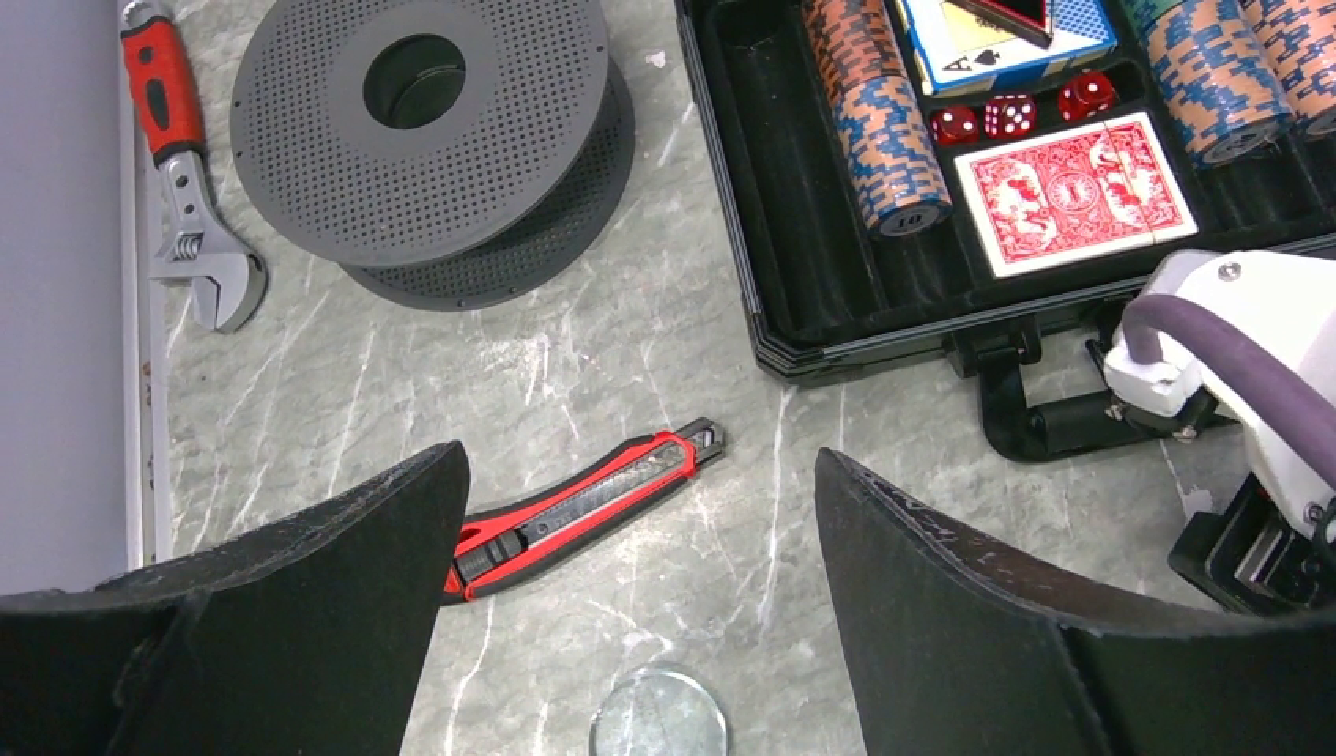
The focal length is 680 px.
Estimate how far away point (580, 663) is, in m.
0.326
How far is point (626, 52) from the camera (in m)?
0.398
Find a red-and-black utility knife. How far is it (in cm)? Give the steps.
Pixel: (575, 504)
Endpoints: (565, 479), (594, 541)
Size in pixels = sqrt((594 - 565)^2 + (541 - 479)^2) = 68 px
True size: about 3.3 cm
Distance = focal length * true size / size in pixels = 680 * 3.3 / 68 = 33.0 cm
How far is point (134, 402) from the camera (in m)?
0.414
